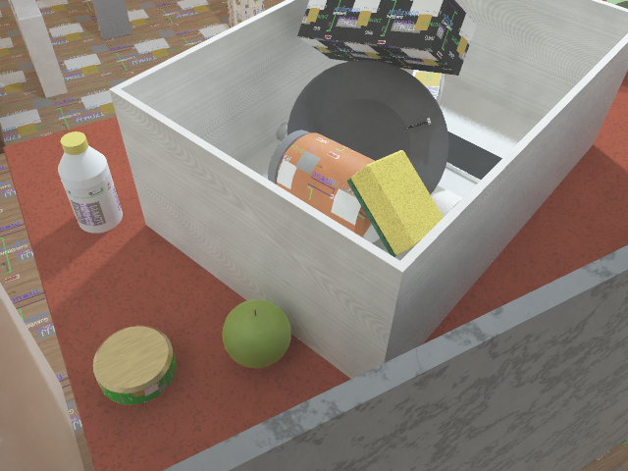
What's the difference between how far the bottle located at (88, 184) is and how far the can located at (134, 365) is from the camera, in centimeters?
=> about 11.5 cm
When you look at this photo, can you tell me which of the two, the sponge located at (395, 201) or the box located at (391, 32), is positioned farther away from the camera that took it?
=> the box
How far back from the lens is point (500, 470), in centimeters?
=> about 85.0 cm
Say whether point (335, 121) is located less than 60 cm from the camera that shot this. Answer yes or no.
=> no
